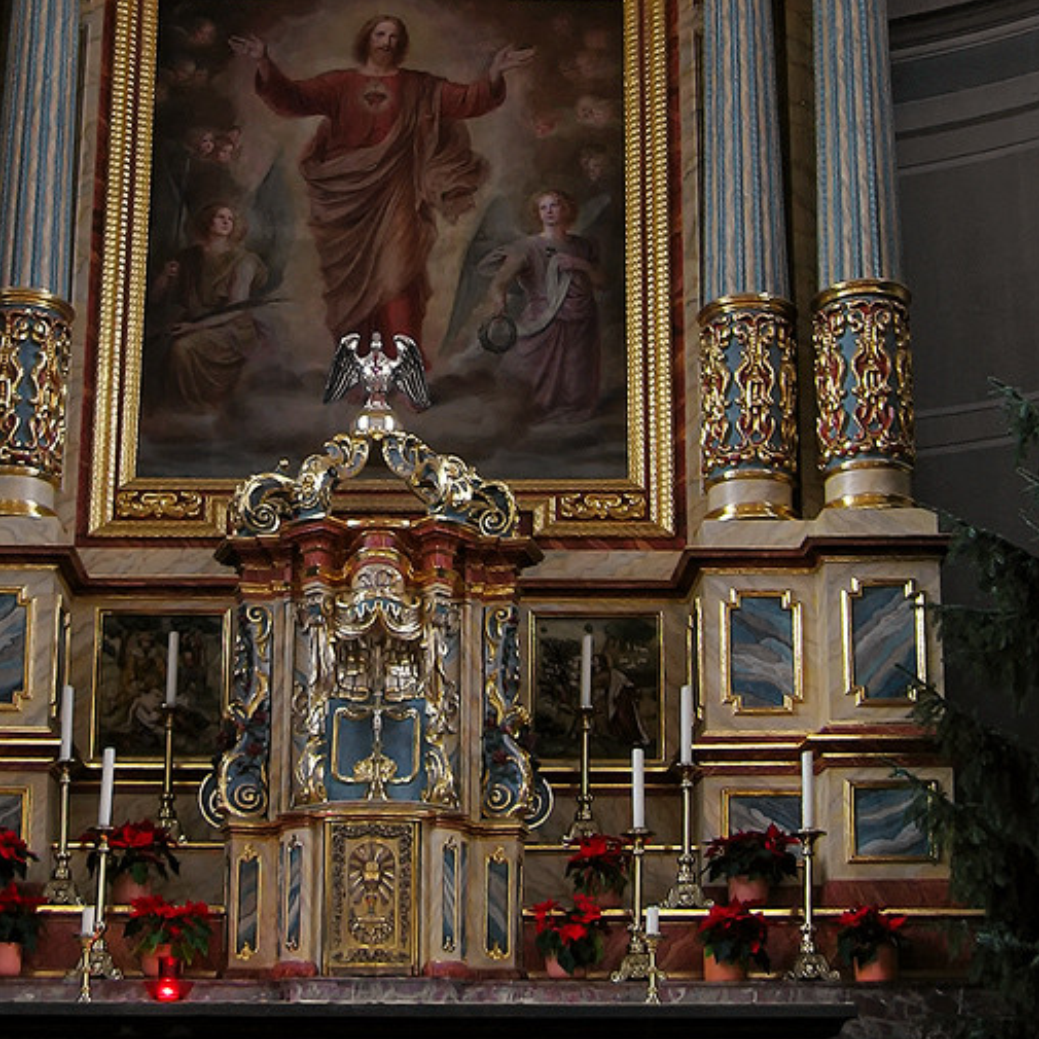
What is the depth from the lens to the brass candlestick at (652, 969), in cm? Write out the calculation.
Opposite edges: (651, 927), (653, 1004)
Physical span across the line of sight ≈ 25.9 cm
Apparent span = √((653 − 651)² + (1004 − 927)²) = 77 px
Focal length ≈ 3070 px
Distance = focal length × physical span / apparent span = 3070 × 25.9 / 77 = 1032.6 cm
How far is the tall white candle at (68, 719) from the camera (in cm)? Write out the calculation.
Opposite edges: (67, 684), (66, 763)
Physical span across the line of sight ≈ 30.6 cm
Apparent span = √((67 − 66)² + (763 − 684)²) = 79 px
Distance = focal length × physical span / apparent span = 3070 × 30.6 / 79 = 1189.1 cm
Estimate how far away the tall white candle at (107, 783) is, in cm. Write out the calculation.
Opposite edges: (110, 746), (104, 828)
Physical span across the line of sight ≈ 29.5 cm
Apparent span = √((110 − 104)² + (828 − 746)²) = 82 px
Distance = focal length × physical span / apparent span = 3070 × 29.5 / 82 = 1104.5 cm
